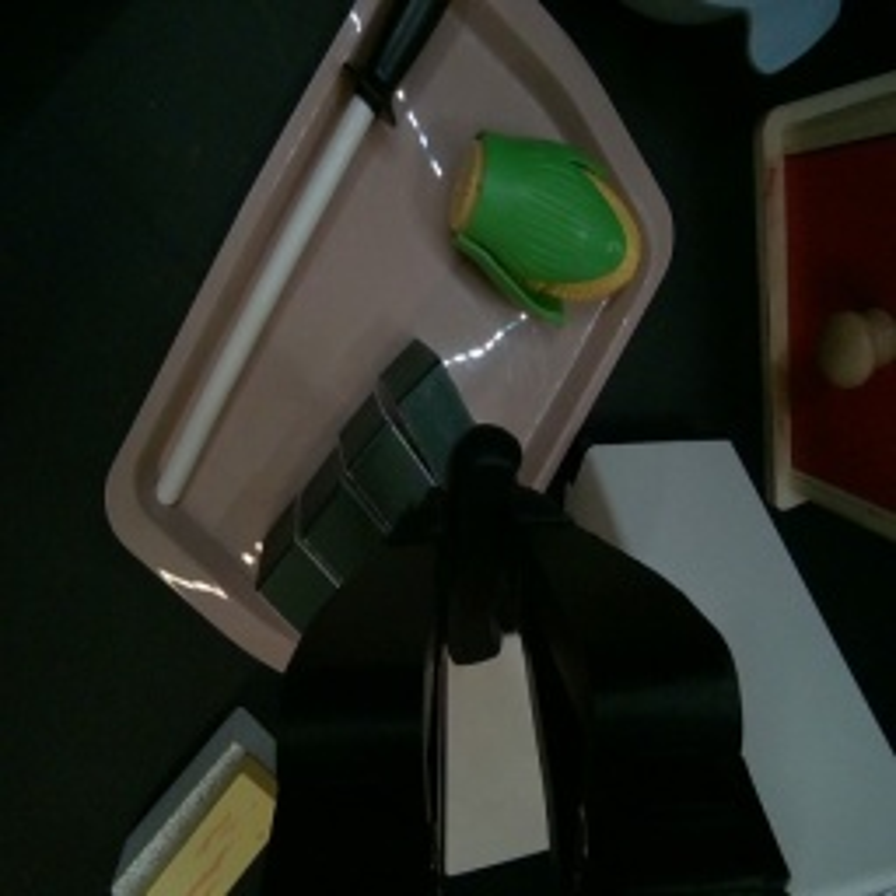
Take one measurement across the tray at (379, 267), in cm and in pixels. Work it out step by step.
Actual span ~ 16.5 cm
Edge pixels: (228, 236), (573, 429)
Span in pixels = sqrt((573 - 228)**2 + (429 - 236)**2) = 395 px
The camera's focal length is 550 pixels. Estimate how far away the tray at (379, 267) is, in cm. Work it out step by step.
Depth = focal length * actual span / span in pixels = 550 * 16.5 / 395 = 23.0 cm
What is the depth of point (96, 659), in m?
0.25
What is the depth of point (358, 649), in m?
0.08
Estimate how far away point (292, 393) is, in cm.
24.4
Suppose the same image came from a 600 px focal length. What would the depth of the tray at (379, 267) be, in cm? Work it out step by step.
Depth = focal length * actual span / span in pixels = 600 * 16.5 / 395 = 25.1 cm
